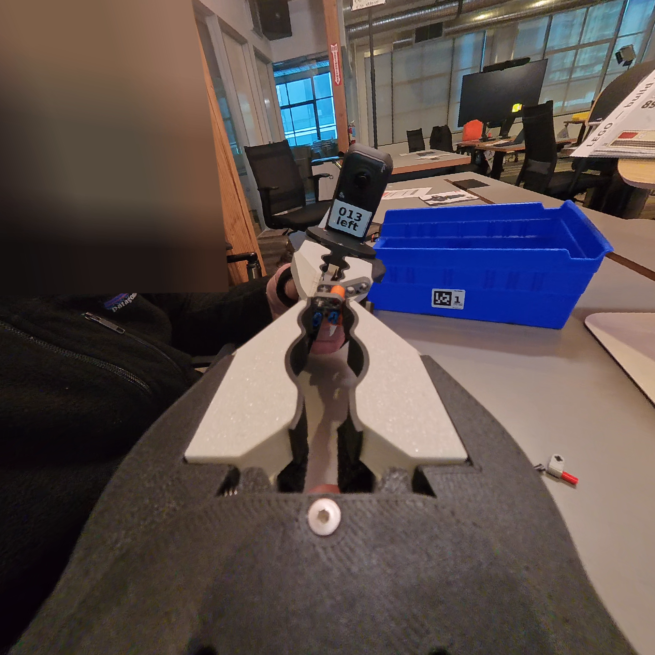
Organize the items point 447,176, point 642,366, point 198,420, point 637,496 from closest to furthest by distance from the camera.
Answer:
point 198,420 < point 637,496 < point 642,366 < point 447,176

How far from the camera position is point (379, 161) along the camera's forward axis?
0.782ft

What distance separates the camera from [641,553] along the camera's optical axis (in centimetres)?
16.1

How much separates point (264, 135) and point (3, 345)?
5.436 meters

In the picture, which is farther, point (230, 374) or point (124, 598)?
point (230, 374)

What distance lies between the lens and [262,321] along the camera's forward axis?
357 mm

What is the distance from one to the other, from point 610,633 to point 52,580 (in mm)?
300

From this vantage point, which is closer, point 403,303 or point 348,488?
point 348,488

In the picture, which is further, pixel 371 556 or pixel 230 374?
pixel 230 374

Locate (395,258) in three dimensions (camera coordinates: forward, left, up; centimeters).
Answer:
(35.8, -8.9, 9.0)

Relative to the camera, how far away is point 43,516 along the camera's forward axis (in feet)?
0.590

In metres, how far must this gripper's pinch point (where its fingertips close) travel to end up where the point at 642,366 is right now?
0.328

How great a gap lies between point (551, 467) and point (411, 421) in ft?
0.673

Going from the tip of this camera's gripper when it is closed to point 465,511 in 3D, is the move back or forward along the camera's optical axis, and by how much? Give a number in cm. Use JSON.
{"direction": "back", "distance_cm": 9.9}

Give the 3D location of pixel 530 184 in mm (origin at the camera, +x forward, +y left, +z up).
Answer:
(2286, -1690, 1193)

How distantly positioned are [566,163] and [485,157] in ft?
3.435

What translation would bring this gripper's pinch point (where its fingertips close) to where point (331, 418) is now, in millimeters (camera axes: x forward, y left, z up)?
(120, -3, -105)

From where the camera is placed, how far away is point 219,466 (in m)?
0.062

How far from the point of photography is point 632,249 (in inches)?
18.56

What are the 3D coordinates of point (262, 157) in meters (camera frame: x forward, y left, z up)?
(2.333, 0.552, 1.441)

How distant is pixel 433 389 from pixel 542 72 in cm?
658.2

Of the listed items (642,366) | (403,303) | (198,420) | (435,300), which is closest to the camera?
(198,420)

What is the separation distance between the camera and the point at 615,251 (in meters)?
0.473

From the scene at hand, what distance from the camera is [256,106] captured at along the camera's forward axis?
433.4 cm

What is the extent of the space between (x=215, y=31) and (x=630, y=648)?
4.921 metres

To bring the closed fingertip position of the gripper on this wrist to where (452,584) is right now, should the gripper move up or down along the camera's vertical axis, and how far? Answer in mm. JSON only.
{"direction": "down", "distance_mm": 54}

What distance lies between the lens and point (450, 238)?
0.498 meters
